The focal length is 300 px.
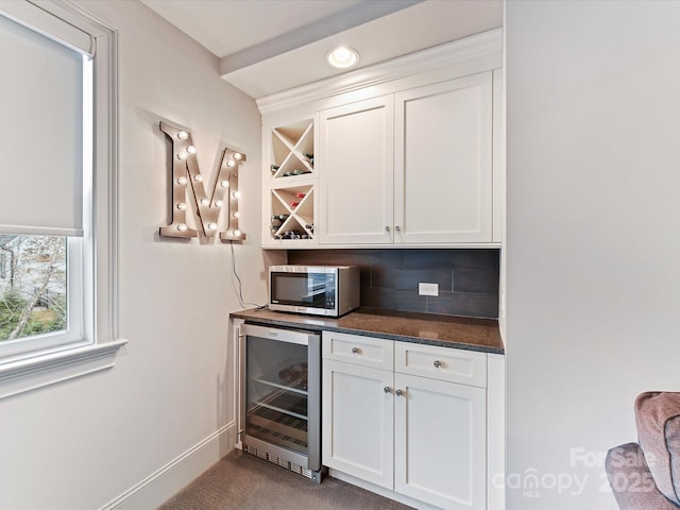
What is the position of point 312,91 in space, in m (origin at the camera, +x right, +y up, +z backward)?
(-0.18, 1.10, -2.01)

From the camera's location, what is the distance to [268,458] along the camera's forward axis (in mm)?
1858

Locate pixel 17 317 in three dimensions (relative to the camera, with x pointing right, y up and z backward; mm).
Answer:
(-1258, -242, -1162)

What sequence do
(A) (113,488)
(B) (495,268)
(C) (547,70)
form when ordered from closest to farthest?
(C) (547,70) < (A) (113,488) < (B) (495,268)

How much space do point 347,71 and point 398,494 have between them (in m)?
2.45

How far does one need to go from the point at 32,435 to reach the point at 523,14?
2500 millimetres

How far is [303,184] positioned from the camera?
2.10 meters

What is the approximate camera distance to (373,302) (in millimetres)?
2225

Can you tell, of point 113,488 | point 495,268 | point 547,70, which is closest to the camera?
point 547,70

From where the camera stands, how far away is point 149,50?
1525 mm

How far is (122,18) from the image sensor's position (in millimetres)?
1413

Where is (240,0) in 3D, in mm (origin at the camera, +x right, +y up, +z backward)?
(-493, 1262, -1478)

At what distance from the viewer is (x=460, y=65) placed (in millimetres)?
1615

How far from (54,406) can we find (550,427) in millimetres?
1930

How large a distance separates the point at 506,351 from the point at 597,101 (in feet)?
3.19

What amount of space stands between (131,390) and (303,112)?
1.93 metres

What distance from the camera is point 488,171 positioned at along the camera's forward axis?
158cm

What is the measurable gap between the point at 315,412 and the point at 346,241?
1.04m

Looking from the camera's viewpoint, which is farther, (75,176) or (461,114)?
(461,114)

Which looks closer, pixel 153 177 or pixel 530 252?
pixel 530 252

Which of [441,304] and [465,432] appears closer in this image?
[465,432]

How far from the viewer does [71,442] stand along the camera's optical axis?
1248mm

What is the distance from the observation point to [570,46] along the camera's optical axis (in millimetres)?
1098
